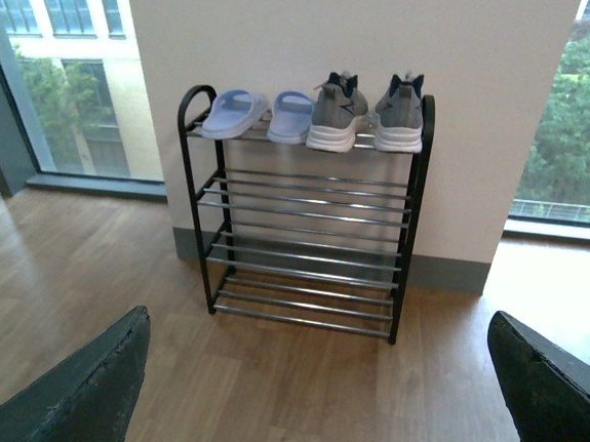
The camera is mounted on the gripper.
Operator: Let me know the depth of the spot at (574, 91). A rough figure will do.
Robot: The depth is 46 inches.
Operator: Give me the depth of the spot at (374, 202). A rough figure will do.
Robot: That's 44 inches.
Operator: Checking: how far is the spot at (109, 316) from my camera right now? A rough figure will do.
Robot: About 45 inches from the camera.
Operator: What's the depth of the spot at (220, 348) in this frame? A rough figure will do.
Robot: 40 inches, roughly.
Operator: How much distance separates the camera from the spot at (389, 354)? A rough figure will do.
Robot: The depth is 40 inches.
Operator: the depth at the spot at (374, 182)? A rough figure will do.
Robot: It's about 42 inches away.
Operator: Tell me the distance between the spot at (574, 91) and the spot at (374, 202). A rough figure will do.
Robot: roughly 26 inches
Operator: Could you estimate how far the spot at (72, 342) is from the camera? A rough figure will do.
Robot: It's roughly 42 inches from the lens.
